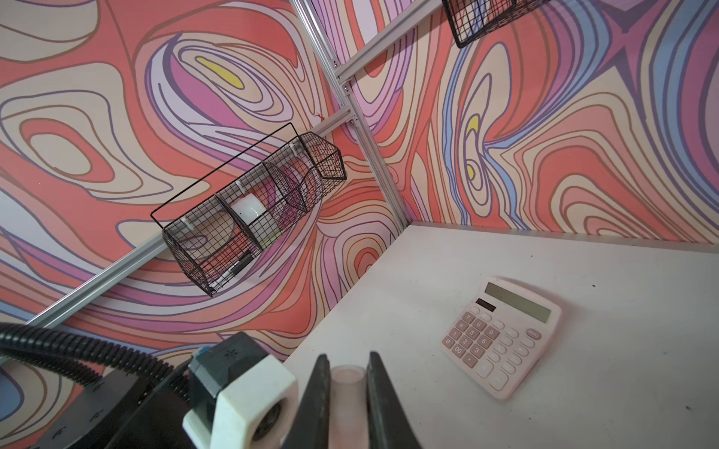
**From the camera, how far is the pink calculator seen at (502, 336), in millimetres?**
roughly 366 millimetres

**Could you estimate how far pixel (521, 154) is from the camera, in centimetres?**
roughly 48.5 centimetres

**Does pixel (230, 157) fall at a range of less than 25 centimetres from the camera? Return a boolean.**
false

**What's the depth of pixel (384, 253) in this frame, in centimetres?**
roughly 75.4 centimetres

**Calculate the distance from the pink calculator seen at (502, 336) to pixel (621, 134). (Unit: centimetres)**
roughly 32.9 centimetres

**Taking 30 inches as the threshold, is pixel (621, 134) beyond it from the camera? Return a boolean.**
false

